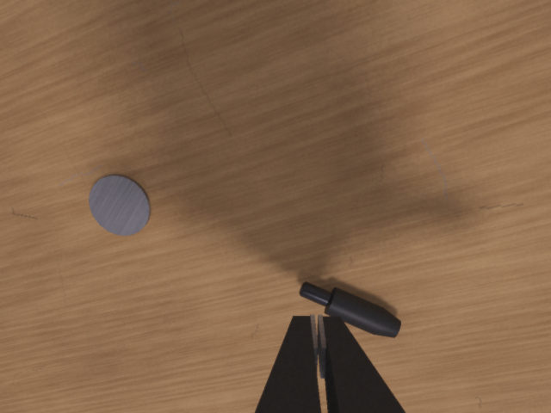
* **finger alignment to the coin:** 0.069 metres to the left / 0.027 metres up
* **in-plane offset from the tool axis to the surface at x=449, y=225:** 0.044 metres to the right / 0.026 metres up
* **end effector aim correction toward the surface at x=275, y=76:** 0.013 metres to the left / 0.072 metres up
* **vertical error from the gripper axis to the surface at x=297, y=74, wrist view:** 0.073 metres up
